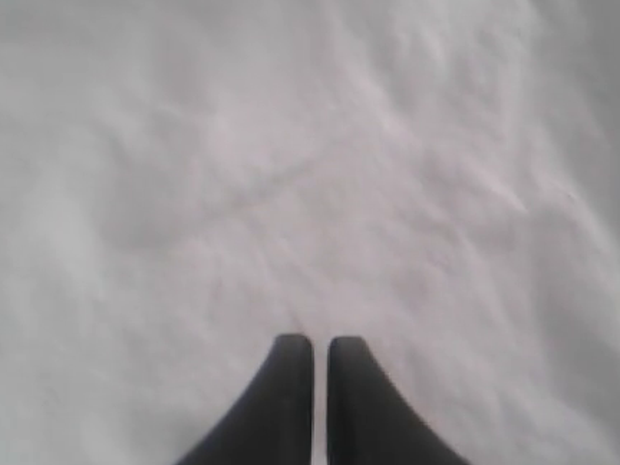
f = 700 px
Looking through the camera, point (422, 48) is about 22.3 centimetres away.
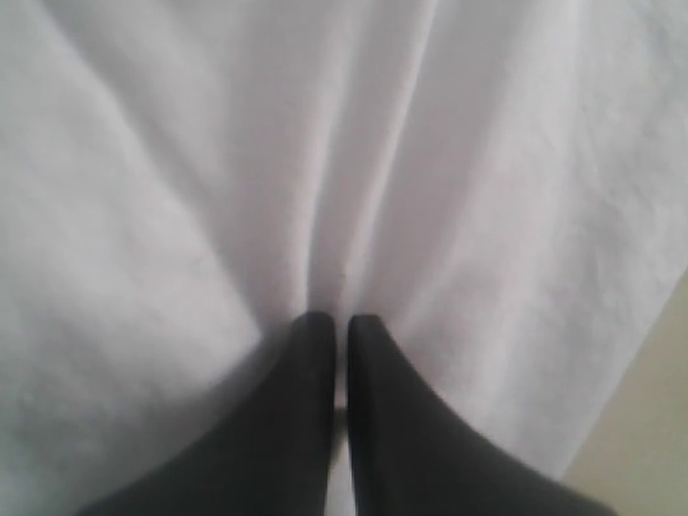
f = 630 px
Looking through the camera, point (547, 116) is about 15.3 centimetres away.
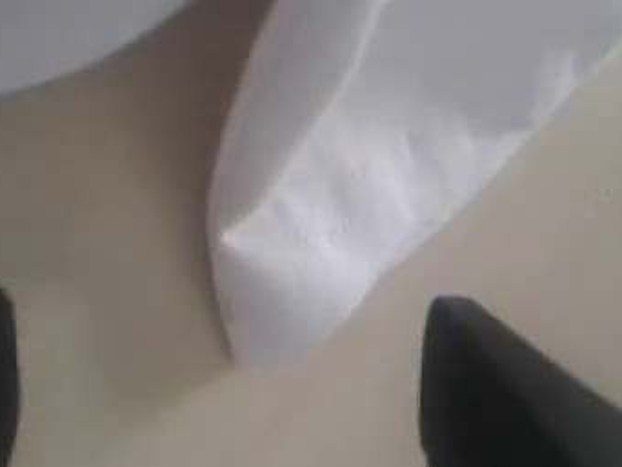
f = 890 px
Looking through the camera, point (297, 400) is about 18.4 centimetres away.
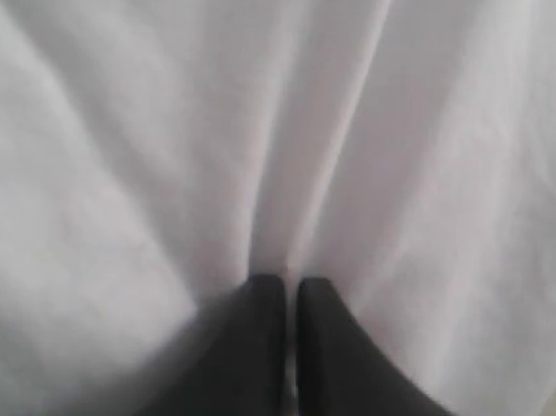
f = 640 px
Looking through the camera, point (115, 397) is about 11.2 centimetres away.
